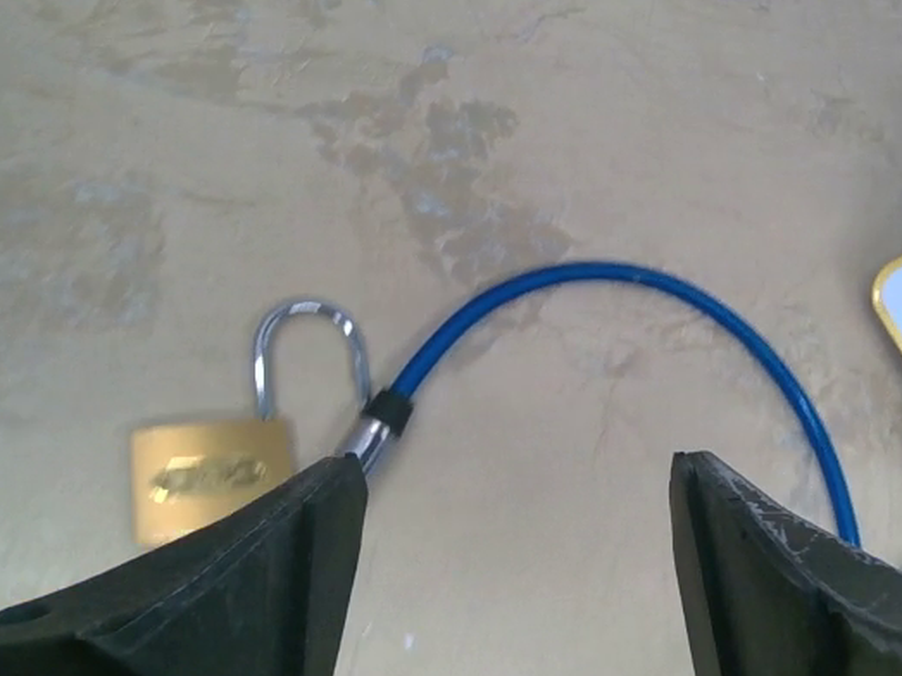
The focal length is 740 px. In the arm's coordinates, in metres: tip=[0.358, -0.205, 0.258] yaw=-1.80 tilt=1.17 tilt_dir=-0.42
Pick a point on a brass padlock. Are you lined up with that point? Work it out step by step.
Brass padlock: at (206, 464)
Spot straight below the gripper: (337, 528)
Offset right in the picture ≈ -0.062 m
Offset up in the picture ≈ 0.025 m
Picture right, in the arm's axes = (cos(yaw), sin(yaw)) = (cos(-1.80), sin(-1.80)) = (-0.227, -0.974)
Picture up, in the arm's axes = (-sin(yaw), cos(yaw)) = (0.974, -0.227)
Move = offset right × picture right + offset up × picture up = -0.062 × (-0.227, -0.974) + 0.025 × (0.974, -0.227) = (0.038, 0.055) m
Goal = tip + move = (0.358, -0.205) + (0.038, 0.055) = (0.396, -0.150) m
Distance to move = √(0.038² + 0.055²) = 0.067 m
Lined up (within 0.02 m)? 0.067 ≥ 0.02, so no
